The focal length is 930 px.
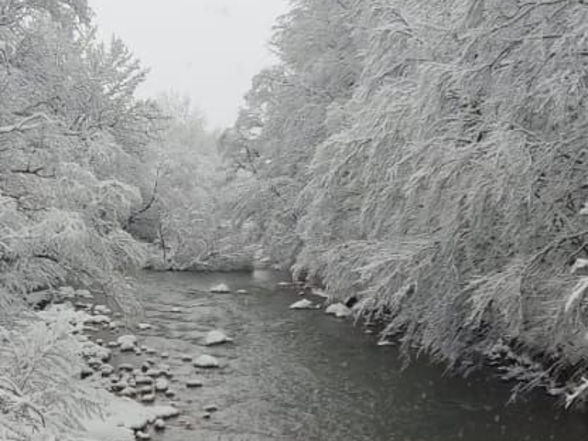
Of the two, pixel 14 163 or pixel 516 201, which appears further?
pixel 14 163

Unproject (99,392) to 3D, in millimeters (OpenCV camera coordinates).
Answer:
(-3416, 3006, 15899)

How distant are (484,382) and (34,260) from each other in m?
9.55

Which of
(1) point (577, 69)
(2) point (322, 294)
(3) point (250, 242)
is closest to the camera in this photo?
(1) point (577, 69)

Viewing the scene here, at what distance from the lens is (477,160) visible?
633 inches

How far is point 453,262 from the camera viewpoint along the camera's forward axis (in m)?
17.9

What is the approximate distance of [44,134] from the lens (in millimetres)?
19124

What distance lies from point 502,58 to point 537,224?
9.82 ft

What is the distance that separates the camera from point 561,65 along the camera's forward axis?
1563cm

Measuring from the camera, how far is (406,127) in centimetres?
1873

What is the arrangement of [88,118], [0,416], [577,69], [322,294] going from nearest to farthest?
[0,416]
[577,69]
[88,118]
[322,294]

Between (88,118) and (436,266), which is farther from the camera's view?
(88,118)

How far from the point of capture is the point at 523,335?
60.2 ft

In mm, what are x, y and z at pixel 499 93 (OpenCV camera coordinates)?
(3568, -2210, 16616)

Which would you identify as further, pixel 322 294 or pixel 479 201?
pixel 322 294

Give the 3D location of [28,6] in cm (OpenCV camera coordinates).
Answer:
(-600, -483, 2063)

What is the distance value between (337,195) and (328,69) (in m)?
8.34

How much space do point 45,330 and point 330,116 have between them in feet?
42.9

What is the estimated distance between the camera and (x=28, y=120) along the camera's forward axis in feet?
46.6

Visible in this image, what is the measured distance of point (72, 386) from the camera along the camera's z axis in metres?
14.0

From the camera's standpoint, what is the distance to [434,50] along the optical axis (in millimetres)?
18925

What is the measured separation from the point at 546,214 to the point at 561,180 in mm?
650

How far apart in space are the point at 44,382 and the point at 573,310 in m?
9.00
